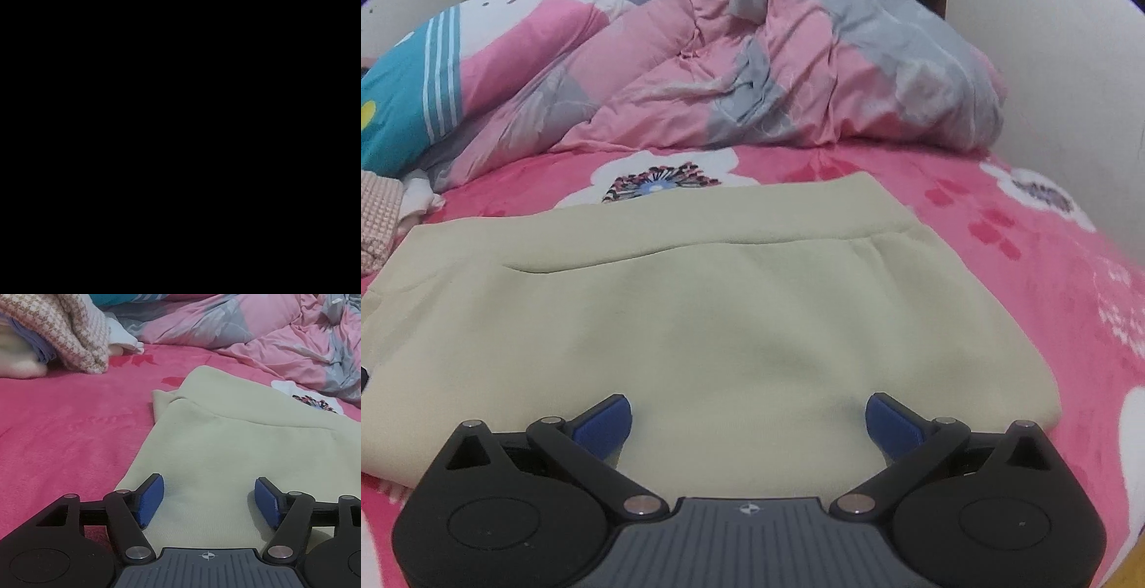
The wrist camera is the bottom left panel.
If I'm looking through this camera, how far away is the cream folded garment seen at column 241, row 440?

About 178 millimeters.

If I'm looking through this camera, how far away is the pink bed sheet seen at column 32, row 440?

About 165 millimeters.

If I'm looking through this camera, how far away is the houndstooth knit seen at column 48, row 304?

About 237 millimeters.

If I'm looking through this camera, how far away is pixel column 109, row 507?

About 91 millimeters.

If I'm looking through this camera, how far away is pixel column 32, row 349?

About 262 millimeters.

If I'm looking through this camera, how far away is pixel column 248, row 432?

About 185 millimeters.

